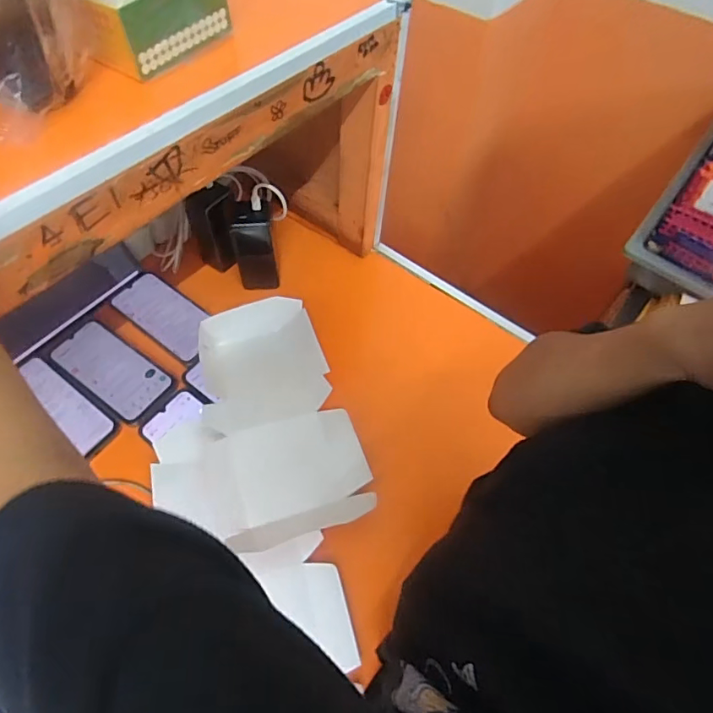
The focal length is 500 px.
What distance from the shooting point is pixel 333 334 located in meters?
0.663

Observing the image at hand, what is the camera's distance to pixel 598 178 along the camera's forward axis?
44.41 inches

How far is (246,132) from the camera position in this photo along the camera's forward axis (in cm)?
41.9

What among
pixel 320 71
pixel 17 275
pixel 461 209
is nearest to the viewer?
pixel 17 275

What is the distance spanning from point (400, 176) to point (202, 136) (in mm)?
867

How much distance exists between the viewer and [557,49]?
915 millimetres

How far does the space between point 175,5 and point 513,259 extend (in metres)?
1.089

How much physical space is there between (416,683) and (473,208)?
1.169 meters

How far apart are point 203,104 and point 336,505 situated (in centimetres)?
40.8

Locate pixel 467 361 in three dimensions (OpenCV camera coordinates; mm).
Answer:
(143, 7, 656)

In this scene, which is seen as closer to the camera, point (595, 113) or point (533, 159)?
point (595, 113)

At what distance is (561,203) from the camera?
119.5cm

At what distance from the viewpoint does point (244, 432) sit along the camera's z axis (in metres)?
0.581

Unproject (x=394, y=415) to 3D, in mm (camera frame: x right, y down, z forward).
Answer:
(45, 71, 613)

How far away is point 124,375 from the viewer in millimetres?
625

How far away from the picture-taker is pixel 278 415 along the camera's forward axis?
0.595m

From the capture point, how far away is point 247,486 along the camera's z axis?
56.6cm

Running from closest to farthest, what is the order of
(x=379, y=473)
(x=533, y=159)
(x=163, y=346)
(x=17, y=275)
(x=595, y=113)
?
1. (x=17, y=275)
2. (x=379, y=473)
3. (x=163, y=346)
4. (x=595, y=113)
5. (x=533, y=159)

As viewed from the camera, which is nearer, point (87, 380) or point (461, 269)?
point (87, 380)

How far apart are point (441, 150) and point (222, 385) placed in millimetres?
817

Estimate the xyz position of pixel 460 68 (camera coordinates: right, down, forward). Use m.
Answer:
(0.203, -0.569, 0.963)

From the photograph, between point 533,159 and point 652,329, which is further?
point 533,159

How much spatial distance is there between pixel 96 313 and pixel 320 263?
325mm
